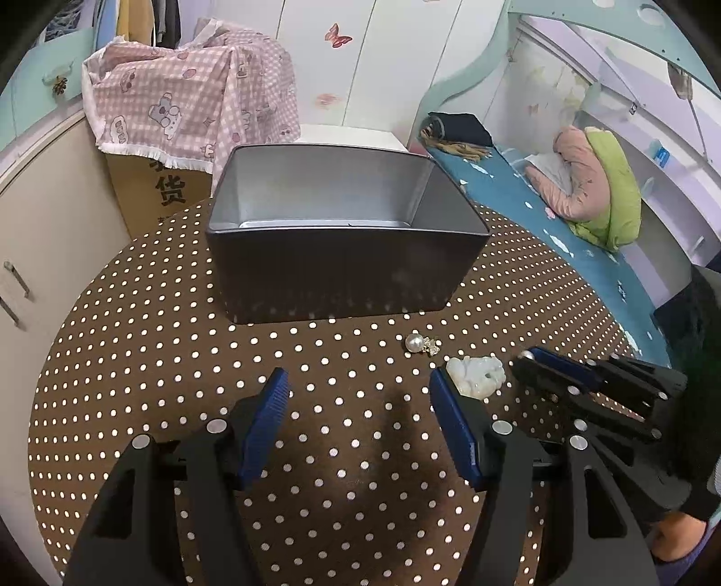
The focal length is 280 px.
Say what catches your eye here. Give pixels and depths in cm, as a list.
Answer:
- earring [422, 344]: 16.0 cm
- dark metal box [348, 270]: 13.4 cm
- cardboard box [143, 190]: 60.0 cm

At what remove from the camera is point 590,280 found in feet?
2.715

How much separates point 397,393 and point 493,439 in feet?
0.261

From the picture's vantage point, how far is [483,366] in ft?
0.515

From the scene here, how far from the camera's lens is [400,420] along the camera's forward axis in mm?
137

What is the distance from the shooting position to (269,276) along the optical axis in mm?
126

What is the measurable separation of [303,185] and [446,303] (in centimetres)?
13.2

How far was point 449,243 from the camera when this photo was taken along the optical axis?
0.133m

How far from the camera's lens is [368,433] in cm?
13.0

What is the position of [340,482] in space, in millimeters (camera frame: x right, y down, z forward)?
(-10, 85, 112)

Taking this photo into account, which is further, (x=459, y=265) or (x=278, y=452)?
(x=459, y=265)

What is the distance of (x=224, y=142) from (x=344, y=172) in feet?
1.650

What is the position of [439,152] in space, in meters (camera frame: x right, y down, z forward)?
(0.372, -0.717, 1.162)

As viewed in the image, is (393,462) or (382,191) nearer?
(393,462)

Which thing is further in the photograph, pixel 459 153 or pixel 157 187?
pixel 459 153

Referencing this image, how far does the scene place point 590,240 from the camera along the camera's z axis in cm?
103.3

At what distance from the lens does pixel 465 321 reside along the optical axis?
0.611ft

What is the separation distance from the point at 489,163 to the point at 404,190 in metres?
1.378
